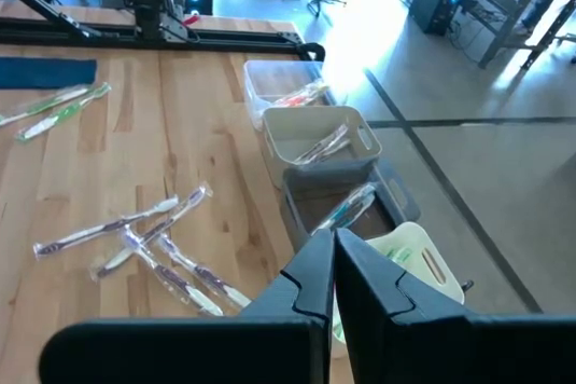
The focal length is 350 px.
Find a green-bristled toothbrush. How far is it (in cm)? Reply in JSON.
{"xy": [30, 132], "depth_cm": 57.1}
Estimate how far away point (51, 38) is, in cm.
73.0
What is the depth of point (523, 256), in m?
1.79
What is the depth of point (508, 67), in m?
3.32
